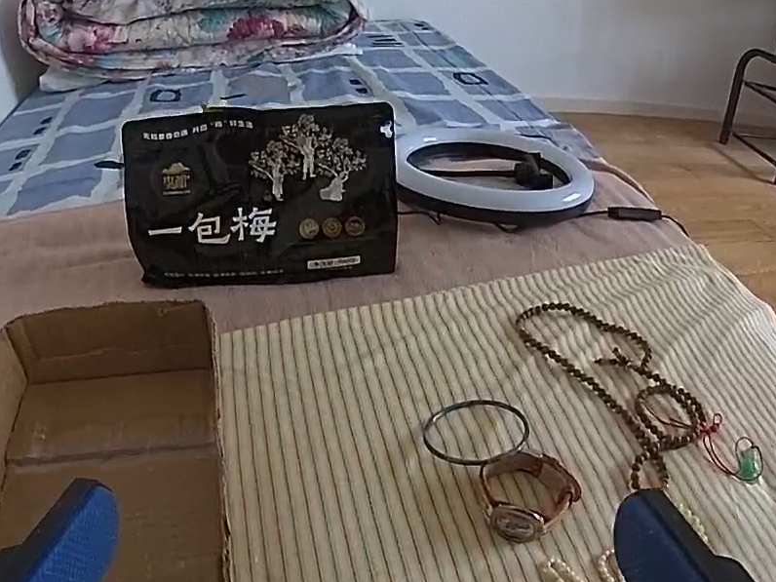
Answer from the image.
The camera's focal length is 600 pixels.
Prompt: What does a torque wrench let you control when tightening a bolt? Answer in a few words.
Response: How tightly it is turned

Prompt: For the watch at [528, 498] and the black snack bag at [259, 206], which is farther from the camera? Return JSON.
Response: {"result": "black snack bag"}

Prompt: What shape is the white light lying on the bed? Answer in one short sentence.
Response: It is shaped like a ring.

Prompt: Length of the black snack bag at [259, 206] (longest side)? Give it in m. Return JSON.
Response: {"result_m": 0.235}

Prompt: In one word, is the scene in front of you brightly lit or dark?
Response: Bright

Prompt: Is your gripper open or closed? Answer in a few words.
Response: It is open.

